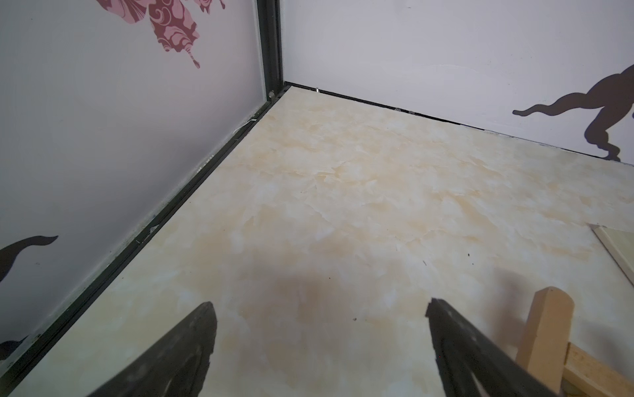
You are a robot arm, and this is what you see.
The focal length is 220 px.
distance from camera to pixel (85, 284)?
Around 8.8 in.
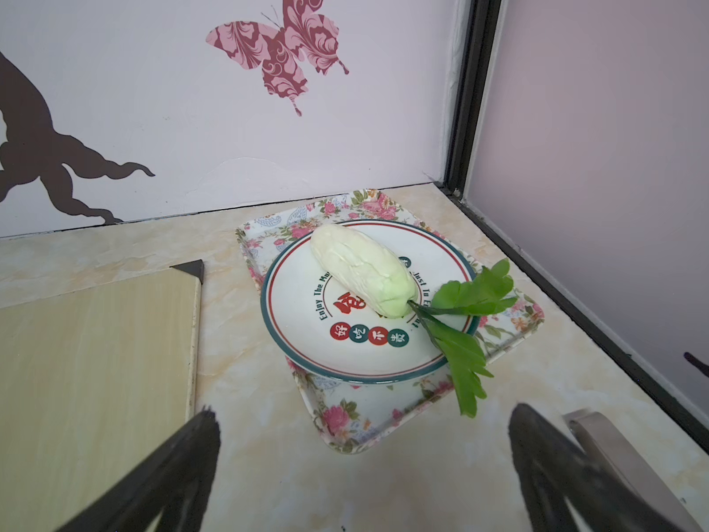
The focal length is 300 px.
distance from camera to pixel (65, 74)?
Around 15.0 in.
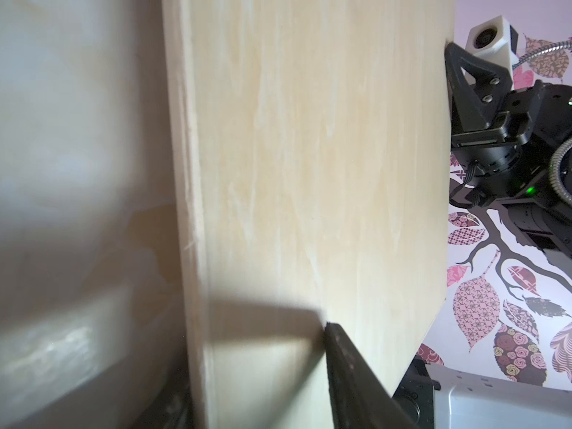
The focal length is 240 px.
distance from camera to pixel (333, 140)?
Around 3.7 in.
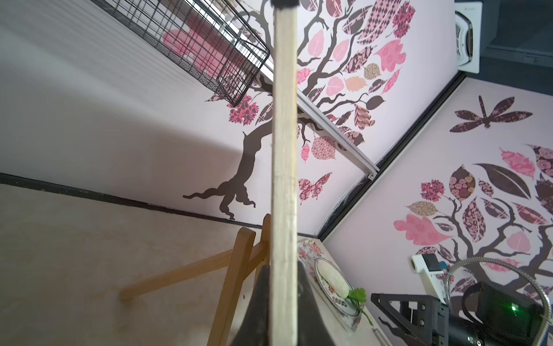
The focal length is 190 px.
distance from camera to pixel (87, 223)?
Around 14.0 in.
